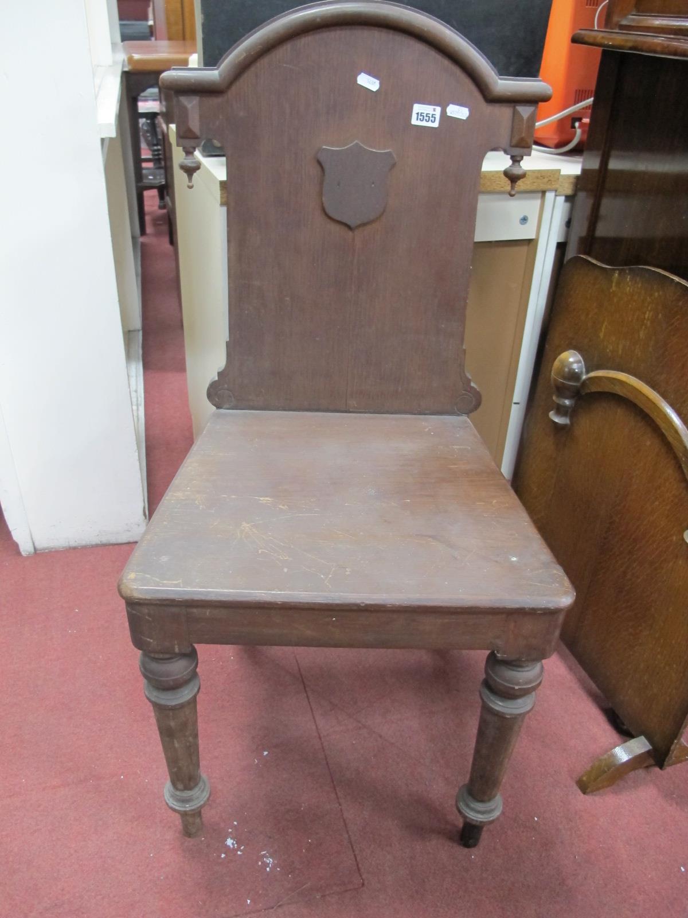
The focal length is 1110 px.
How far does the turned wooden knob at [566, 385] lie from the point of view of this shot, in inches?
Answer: About 53.8 in.
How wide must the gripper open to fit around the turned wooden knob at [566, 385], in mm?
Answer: About 34 mm.
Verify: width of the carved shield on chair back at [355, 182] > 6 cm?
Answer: Yes.
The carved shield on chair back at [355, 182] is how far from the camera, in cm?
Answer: About 121.2 cm.
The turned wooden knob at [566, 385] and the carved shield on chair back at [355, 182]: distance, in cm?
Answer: About 36.8 cm.
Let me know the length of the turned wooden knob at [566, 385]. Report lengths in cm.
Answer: About 9.4 cm.
